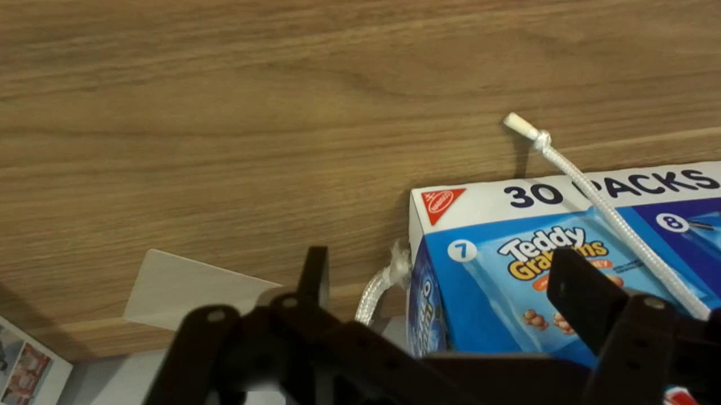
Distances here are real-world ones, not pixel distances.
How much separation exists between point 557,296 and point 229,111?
0.18 m

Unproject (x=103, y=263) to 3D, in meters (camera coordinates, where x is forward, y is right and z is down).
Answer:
(0.289, -0.181, 0.041)

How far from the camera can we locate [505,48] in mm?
212

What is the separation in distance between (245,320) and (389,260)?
0.21m

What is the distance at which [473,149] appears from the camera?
0.828 ft

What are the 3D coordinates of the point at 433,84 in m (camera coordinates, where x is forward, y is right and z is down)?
(0.221, 0.038, -0.065)

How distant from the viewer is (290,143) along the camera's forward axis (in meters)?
0.24

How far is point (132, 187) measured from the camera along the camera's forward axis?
249 millimetres

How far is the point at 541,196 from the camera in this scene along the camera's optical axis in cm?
24.8

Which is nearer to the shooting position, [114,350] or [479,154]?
[479,154]

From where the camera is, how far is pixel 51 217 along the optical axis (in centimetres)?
25.8

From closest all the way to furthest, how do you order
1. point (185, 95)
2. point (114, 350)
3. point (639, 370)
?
1. point (639, 370)
2. point (185, 95)
3. point (114, 350)

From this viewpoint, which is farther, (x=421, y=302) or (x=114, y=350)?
(x=114, y=350)

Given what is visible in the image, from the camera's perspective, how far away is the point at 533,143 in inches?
9.78

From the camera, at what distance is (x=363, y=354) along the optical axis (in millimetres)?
88

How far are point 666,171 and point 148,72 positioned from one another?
12.12 inches

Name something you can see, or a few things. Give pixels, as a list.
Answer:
- strings [626, 232]

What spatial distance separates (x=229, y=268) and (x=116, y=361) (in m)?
0.18
